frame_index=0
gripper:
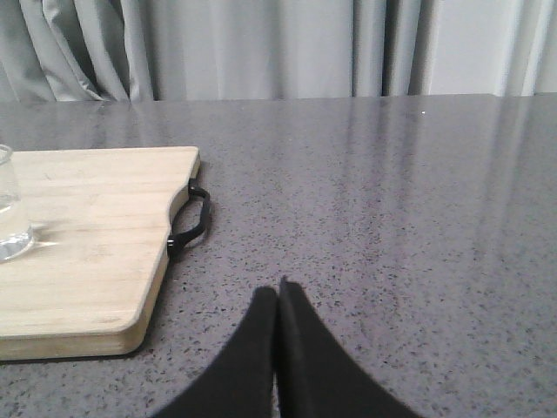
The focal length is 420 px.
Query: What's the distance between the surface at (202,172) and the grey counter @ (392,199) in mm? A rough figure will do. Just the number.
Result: 189
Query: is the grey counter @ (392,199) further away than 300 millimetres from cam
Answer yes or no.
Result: Yes.
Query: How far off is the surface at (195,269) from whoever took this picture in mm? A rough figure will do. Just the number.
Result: 275
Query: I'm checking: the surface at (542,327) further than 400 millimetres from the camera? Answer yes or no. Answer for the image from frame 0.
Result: No.
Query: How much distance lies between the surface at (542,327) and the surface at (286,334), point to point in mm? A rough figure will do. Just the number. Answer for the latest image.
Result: 192
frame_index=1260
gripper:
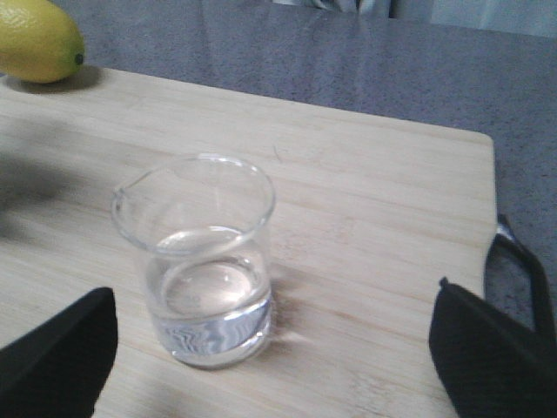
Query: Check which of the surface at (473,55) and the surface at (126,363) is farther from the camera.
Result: surface at (473,55)
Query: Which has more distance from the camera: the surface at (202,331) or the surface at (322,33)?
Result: surface at (322,33)
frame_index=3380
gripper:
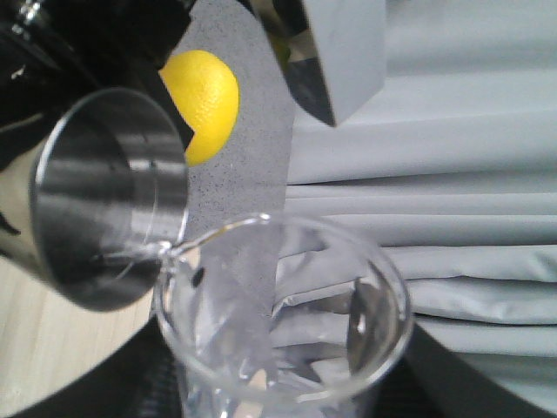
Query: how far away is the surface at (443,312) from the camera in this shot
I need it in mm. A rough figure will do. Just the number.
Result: 530
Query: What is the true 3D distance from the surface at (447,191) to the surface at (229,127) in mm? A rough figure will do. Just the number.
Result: 416
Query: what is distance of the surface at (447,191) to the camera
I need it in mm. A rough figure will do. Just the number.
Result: 613
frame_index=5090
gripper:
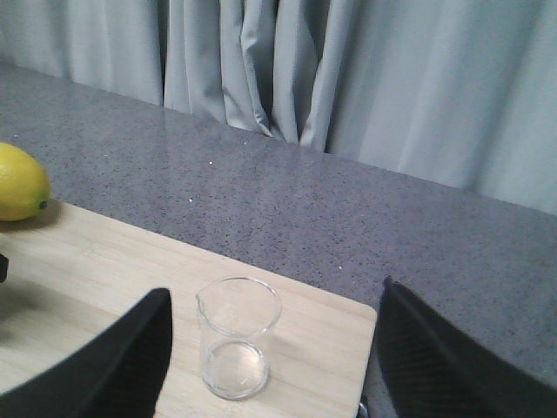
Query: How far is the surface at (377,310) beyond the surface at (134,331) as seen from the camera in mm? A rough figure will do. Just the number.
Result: 286
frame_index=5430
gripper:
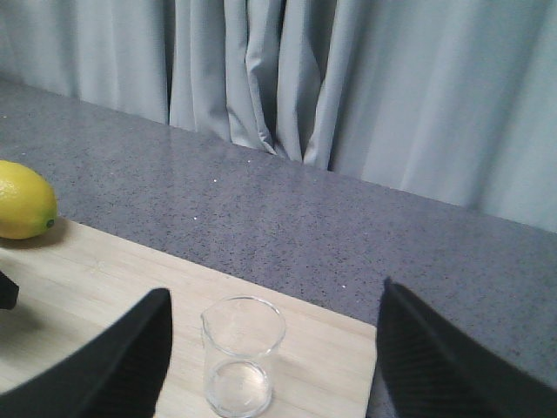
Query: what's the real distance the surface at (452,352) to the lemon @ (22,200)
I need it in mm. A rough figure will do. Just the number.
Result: 374
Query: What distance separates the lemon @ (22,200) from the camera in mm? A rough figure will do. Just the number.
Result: 358
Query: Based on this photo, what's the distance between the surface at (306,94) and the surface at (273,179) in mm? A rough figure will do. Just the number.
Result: 134
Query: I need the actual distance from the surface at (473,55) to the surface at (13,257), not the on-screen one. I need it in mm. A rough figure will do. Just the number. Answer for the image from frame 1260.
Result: 448
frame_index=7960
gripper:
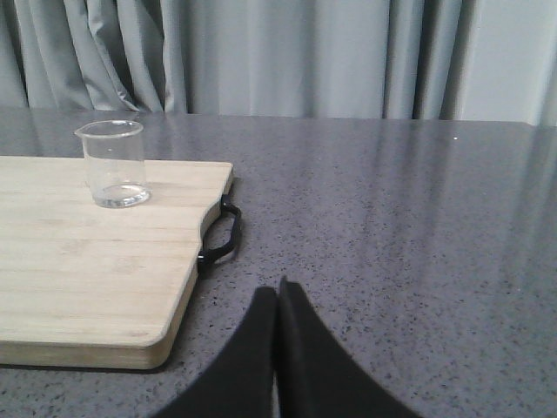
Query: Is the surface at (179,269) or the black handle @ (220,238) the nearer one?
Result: surface at (179,269)
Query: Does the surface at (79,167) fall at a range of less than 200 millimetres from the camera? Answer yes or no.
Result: No.
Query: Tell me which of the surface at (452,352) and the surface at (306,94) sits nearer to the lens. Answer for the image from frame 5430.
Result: surface at (452,352)
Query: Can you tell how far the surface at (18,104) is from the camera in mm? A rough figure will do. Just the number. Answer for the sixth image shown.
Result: 775
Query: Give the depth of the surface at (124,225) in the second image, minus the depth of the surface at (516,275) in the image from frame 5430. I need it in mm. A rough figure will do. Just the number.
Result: -347
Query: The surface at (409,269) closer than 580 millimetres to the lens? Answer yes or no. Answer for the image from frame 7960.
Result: Yes.
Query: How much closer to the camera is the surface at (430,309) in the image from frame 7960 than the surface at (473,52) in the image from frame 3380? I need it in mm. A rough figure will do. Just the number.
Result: 411
